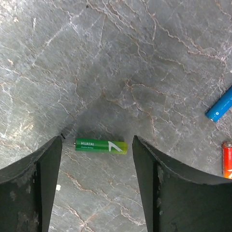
Measure longest side of the green battery at (101, 145). Around 4.5cm.
What's the z-distance of the red battery at (229, 160) from the camera? Around 17.9cm.
Please determine how far apart the red battery at (229, 160) and the blue battery at (230, 99) are. Around 6.4cm.
how far away is the green battery at (101, 145) from the camera in this shot Around 15.1cm.
